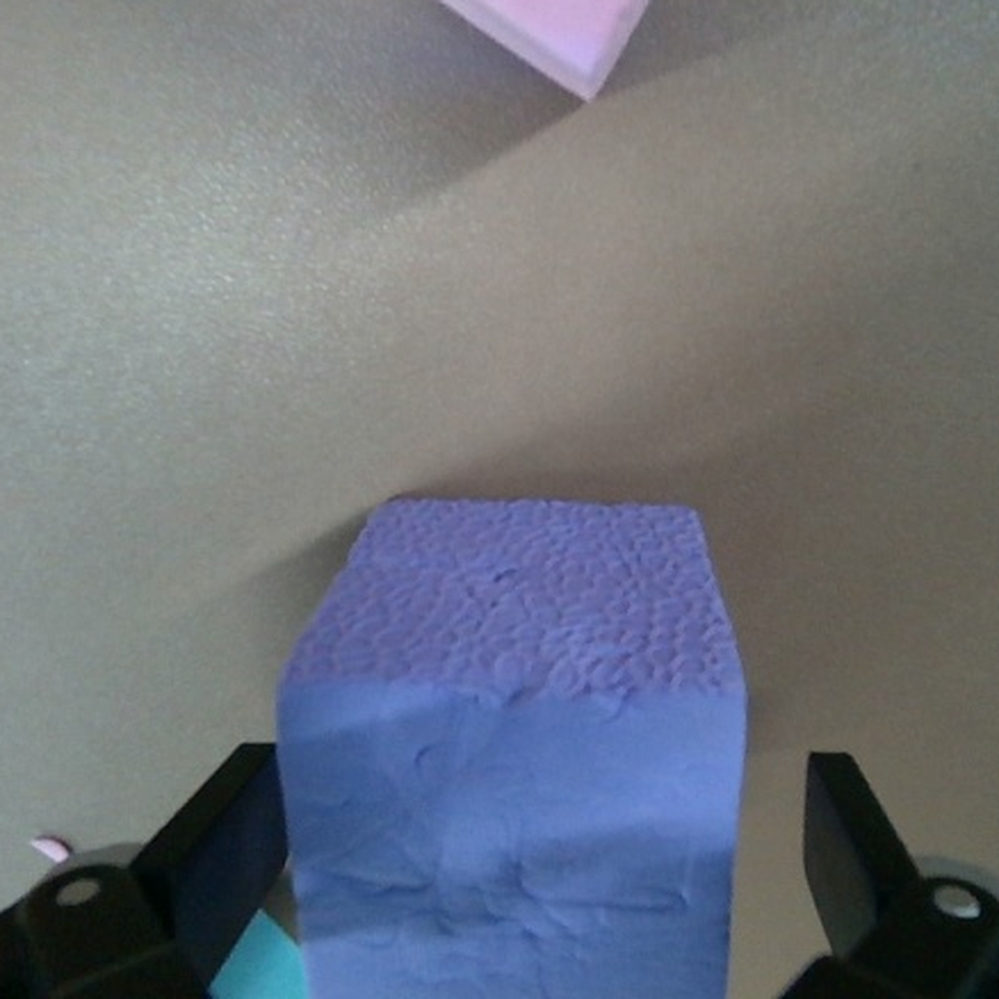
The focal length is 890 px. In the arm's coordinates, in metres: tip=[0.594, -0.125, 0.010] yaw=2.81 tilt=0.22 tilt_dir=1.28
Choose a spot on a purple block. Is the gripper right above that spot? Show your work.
Purple block: at (514, 762)
Where the gripper would land: (550, 742)
Error right in the image ≈ 0.000 m
Error up in the image ≈ 0.040 m (as if seen from straight overhead; perspective puts the point's pixel below the landing spot)
Image right, in the arm's axes = (cos(yaw), sin(yaw)) = (cos(2.81), sin(2.81)) = (-0.946, 0.326)
Image up, in the arm's axes = (-sin(yaw), cos(yaw)) = (-0.326, -0.946)
Move = error right × image right + error up × image up = 0.000 × (-0.946, 0.326) + 0.040 × (-0.326, -0.946) = (-0.013, -0.038) m
Target = tip + move = (0.594, -0.125) + (-0.013, -0.038) = (0.581, -0.163) m
Length of the move = √((-0.013)² + (-0.038)²) = 0.040 m
Lined up (within 0.02 m)? 0.040 ≥ 0.02, so no
